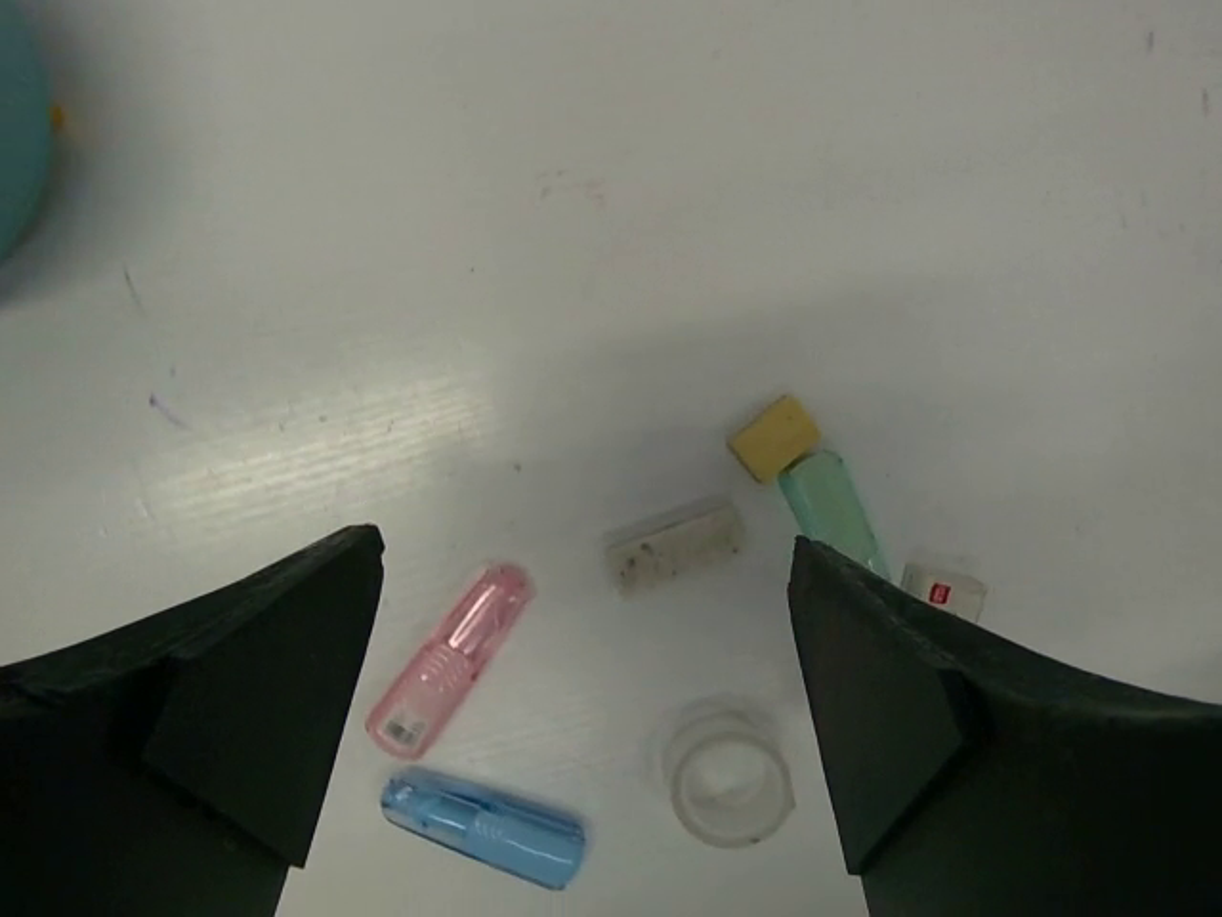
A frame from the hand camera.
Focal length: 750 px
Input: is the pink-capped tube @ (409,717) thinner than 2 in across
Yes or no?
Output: Yes.
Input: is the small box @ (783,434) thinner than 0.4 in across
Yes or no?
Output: No.
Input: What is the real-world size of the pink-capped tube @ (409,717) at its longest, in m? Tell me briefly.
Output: A ruler laid along the pink-capped tube @ (409,717) would read about 0.09 m.
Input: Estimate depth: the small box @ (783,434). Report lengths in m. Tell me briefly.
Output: Seen from the camera, the small box @ (783,434) lies at a depth of 0.30 m.
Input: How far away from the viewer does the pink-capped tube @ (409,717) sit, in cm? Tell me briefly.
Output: The pink-capped tube @ (409,717) is at a depth of 29 cm.
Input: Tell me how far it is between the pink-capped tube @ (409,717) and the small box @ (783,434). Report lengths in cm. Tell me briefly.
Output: Measured in 3D, the distance from the pink-capped tube @ (409,717) to the small box @ (783,434) is 19 cm.
